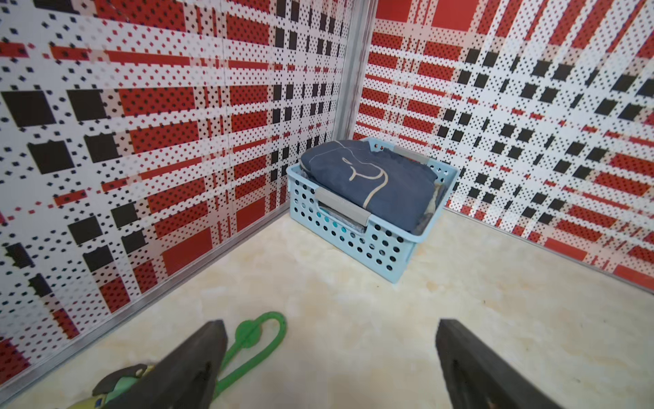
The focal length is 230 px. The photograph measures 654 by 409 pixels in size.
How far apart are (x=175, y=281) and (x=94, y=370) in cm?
12.9

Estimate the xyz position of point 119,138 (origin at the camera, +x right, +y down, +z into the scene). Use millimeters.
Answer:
(-190, -54, 207)

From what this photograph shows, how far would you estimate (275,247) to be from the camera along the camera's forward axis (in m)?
0.322

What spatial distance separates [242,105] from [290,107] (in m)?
0.107

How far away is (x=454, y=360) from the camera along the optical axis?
0.272ft

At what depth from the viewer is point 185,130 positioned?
0.257m

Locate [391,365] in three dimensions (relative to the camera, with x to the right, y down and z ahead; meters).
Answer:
(0.060, 0.149, 0.222)

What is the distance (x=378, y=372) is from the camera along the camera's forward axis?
21.6 centimetres

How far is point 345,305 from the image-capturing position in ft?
0.875

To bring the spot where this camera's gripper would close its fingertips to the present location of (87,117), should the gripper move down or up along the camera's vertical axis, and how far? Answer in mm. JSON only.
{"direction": "up", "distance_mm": 114}

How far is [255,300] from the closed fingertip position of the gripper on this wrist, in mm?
184

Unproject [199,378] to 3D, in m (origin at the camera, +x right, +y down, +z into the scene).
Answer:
(-0.046, 0.059, 0.081)

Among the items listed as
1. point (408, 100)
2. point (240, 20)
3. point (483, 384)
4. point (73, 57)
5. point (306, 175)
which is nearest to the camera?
point (483, 384)

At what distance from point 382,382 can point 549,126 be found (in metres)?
0.498

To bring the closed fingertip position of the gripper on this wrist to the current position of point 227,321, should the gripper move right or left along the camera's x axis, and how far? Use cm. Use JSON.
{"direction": "left", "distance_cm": 10.2}

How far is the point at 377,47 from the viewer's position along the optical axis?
504 mm

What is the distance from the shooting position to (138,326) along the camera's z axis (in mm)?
213

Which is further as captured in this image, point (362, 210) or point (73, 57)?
point (362, 210)

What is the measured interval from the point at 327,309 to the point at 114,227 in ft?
0.770

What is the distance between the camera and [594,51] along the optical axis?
1.175ft

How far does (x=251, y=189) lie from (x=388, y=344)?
0.961ft

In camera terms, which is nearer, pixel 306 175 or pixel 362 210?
pixel 362 210

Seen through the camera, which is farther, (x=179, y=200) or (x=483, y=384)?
(x=179, y=200)

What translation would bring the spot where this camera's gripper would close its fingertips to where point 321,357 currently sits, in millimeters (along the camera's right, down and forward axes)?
(-7, 88, 123)

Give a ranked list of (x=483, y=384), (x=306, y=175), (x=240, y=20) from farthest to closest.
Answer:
(x=306, y=175) → (x=240, y=20) → (x=483, y=384)

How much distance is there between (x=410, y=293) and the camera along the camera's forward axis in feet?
0.978

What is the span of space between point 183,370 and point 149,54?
24.7 centimetres
